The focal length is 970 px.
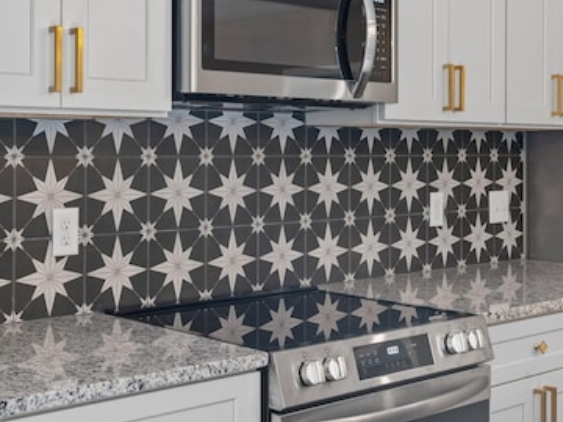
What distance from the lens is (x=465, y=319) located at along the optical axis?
8.15 feet

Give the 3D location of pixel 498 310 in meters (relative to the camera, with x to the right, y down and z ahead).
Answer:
(0.58, 0.26, 2.65)

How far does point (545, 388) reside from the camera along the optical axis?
2828mm

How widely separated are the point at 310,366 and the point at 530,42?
1582 millimetres

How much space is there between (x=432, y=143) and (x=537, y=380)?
36.7 inches

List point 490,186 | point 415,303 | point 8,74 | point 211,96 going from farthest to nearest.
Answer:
point 490,186 > point 415,303 > point 211,96 > point 8,74

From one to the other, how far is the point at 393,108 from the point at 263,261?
58cm

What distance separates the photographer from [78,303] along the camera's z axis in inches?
94.9

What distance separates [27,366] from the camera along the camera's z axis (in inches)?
72.6

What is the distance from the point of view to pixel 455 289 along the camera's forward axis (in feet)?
9.77

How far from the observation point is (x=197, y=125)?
2644mm

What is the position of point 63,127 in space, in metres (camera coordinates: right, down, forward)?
(-0.54, -0.21, 2.35)

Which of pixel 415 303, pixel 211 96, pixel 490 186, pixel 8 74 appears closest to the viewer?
pixel 8 74

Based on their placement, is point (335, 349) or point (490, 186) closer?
point (335, 349)

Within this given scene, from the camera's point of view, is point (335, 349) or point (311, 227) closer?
point (335, 349)

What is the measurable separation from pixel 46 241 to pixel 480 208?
1799 millimetres

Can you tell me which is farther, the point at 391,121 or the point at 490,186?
the point at 490,186

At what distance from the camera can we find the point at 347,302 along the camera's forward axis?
8.89 feet

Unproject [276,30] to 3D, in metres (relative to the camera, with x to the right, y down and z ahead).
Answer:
(-0.01, -0.44, 2.34)

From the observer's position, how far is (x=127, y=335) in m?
2.16

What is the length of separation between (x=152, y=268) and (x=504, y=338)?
966 millimetres

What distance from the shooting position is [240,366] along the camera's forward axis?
1972 mm

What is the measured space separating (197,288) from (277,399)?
71 centimetres
